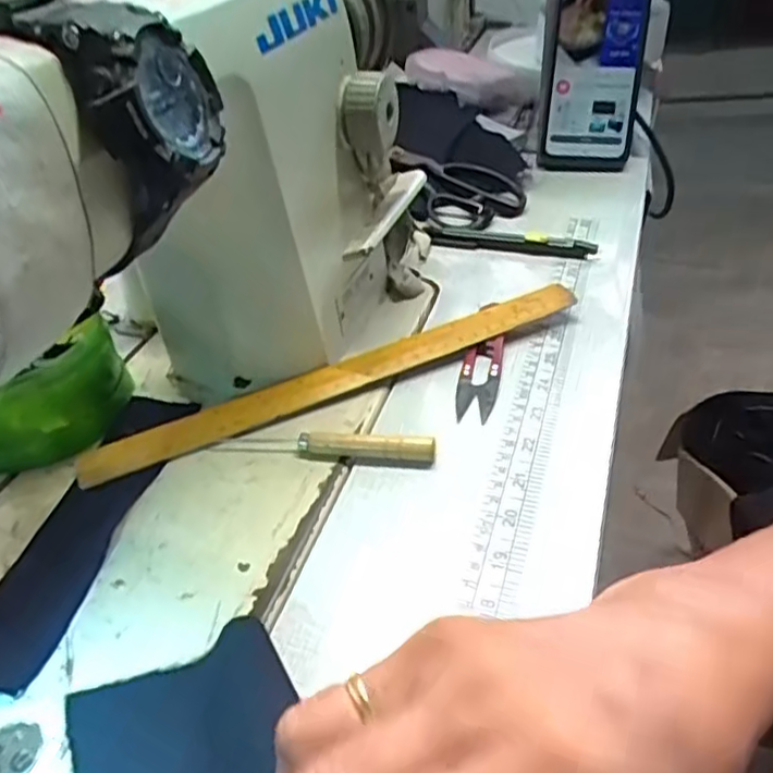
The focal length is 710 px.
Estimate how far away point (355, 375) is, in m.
0.411
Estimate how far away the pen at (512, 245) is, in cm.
52.6
